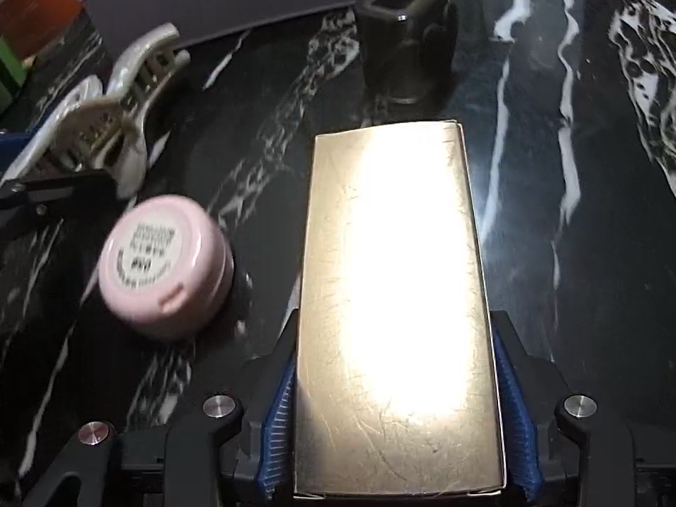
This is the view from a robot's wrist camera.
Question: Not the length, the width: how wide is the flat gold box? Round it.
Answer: 4 cm.

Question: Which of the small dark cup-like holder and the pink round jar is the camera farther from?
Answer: The small dark cup-like holder.

